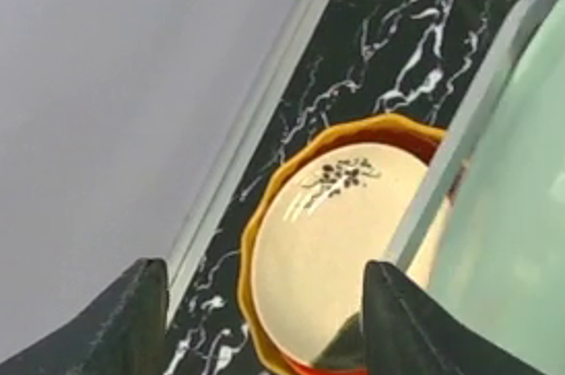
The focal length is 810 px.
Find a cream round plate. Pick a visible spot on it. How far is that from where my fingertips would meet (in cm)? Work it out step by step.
Where the fingertips would meet: pixel (262, 281), depth ~ 14.9 cm
Cream round plate: pixel (330, 219), depth ~ 55.3 cm
Forward = object depth - fingertip depth = 55.3 - 14.9 = 40.4 cm
Right of the fingertips ~ 4.2 cm
Down from the fingertips ~ 1.1 cm
Total distance = sqrt(forward**2 + right**2 + down**2) = sqrt(40.4**2 + 4.2**2 + 1.1**2) = 40.6 cm
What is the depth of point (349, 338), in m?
0.508
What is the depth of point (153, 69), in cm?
72.2
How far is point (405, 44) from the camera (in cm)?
65.3
